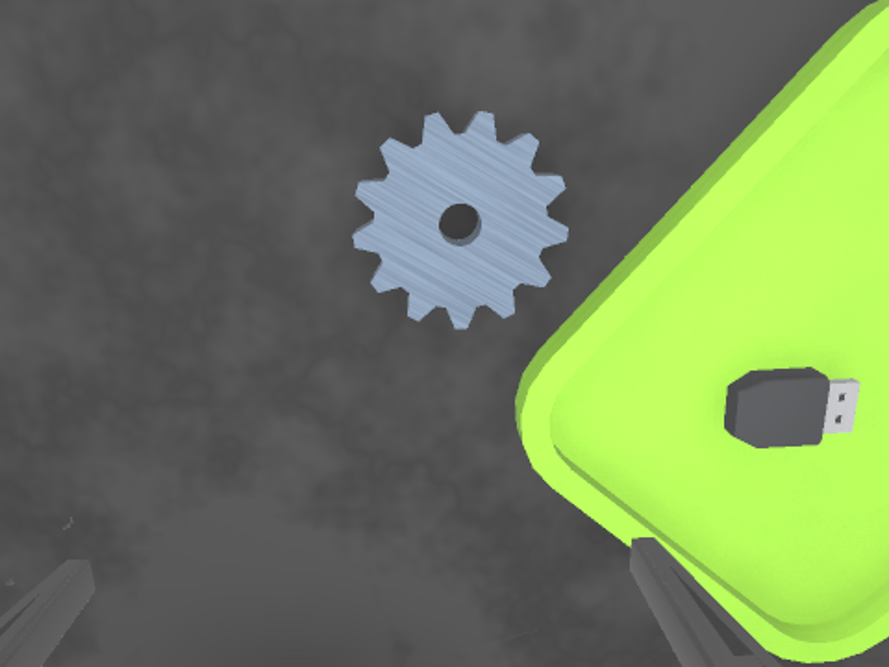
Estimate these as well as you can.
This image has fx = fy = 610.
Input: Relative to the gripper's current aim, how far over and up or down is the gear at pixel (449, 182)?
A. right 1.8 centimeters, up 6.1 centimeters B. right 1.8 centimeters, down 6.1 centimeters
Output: A. right 1.8 centimeters, up 6.1 centimeters
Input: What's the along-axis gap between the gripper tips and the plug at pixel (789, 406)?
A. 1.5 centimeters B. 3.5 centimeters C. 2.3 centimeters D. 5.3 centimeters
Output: D. 5.3 centimeters
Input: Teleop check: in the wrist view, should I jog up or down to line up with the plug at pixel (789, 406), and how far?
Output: Up 0.6 centimeters
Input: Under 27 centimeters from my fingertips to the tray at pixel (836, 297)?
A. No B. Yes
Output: B. Yes
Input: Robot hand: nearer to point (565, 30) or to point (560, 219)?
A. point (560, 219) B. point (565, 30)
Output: A. point (560, 219)
